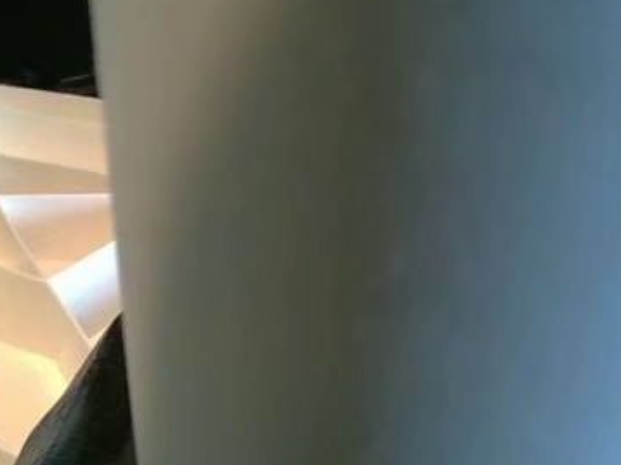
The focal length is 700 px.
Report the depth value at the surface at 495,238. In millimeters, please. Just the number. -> 49
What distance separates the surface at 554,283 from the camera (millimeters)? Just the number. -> 50
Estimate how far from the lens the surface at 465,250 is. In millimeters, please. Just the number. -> 50
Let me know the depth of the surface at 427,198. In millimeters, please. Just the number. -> 49
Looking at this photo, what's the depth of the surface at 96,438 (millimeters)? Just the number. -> 65
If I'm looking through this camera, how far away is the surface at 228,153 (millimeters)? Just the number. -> 51
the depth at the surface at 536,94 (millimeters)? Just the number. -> 46
